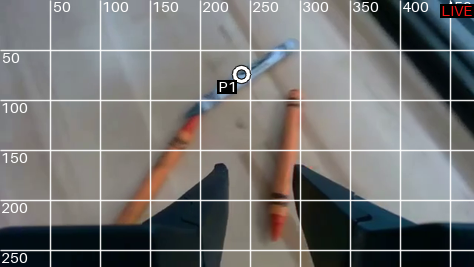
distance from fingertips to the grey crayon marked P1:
7.9 centimeters.
